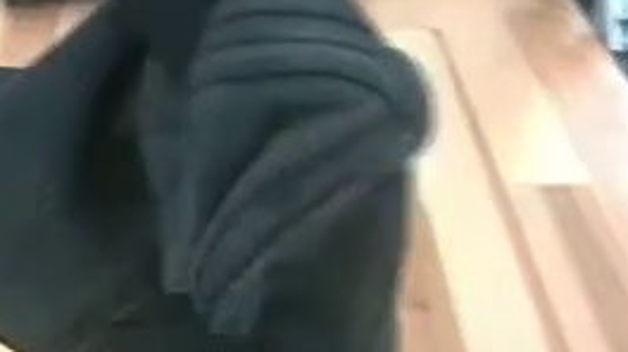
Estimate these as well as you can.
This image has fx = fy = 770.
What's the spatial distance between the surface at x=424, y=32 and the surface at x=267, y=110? 459 millimeters
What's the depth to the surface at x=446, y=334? 361 millimeters
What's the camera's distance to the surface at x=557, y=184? 439 millimeters
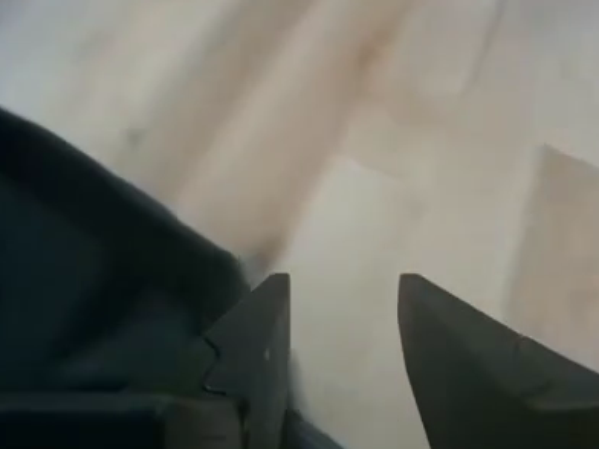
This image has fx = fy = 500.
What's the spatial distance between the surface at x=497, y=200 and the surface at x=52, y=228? 184 millimeters
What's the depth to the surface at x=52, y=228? 186 millimeters
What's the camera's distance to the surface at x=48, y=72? 217 millimeters
